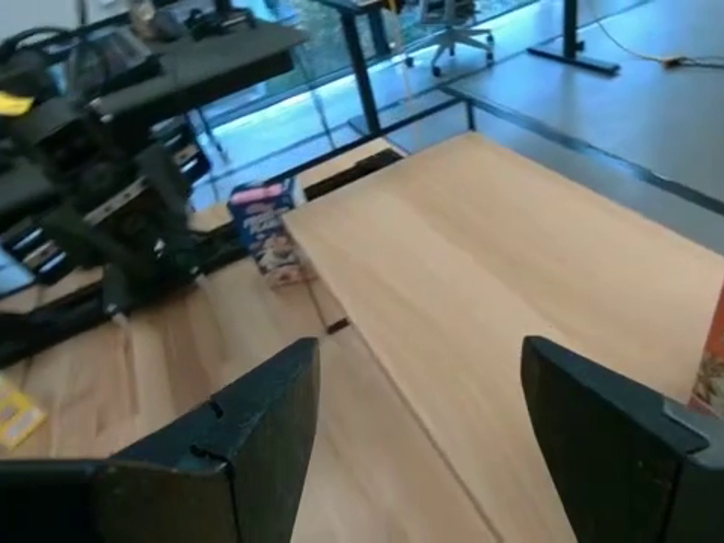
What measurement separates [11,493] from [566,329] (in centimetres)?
25.9

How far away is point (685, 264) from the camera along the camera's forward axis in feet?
0.884

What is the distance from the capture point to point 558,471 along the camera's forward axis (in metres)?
0.087

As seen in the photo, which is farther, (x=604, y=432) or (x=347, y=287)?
(x=347, y=287)

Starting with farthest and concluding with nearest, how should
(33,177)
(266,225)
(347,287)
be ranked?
1. (33,177)
2. (266,225)
3. (347,287)

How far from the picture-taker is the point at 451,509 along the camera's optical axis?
346 millimetres

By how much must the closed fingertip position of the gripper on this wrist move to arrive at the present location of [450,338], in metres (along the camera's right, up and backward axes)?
(0.035, -0.019, -0.165)

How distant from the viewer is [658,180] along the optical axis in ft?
6.287

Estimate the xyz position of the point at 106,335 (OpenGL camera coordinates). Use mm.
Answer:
(-312, -78, -607)

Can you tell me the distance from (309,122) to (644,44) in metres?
2.102

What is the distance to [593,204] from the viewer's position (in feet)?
1.084

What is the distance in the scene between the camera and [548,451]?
91 mm

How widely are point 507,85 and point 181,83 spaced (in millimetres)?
2563

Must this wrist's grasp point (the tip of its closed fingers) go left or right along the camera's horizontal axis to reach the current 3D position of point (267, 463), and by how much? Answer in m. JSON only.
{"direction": "left", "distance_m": 0.029}

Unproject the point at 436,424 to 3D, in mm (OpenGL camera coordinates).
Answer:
(36, -74, -236)

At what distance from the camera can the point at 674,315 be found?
245mm

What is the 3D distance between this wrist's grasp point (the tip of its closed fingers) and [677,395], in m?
0.169

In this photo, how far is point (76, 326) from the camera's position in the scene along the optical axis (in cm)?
61.8

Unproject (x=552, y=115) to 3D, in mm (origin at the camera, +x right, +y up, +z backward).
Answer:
(1022, 835, -2573)

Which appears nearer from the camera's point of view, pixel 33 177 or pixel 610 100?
pixel 33 177

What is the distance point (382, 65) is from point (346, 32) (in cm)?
109.4

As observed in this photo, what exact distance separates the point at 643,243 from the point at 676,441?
269 millimetres

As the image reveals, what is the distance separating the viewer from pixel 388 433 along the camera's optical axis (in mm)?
407

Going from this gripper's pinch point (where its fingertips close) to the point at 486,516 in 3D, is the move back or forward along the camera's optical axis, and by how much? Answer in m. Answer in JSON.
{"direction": "forward", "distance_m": 0.090}

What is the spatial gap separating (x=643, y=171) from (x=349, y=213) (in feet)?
6.639

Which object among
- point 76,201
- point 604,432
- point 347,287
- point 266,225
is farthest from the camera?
point 266,225

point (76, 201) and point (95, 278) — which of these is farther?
point (95, 278)
